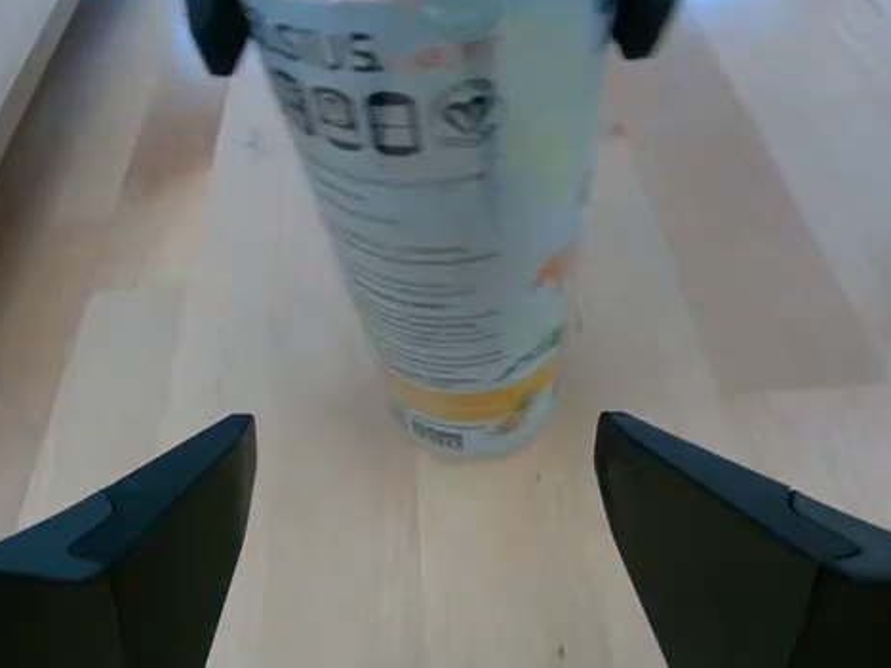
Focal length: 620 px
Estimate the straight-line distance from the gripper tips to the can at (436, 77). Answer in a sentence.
The gap from the gripper tips to the can at (436, 77) is around 0.060 meters.
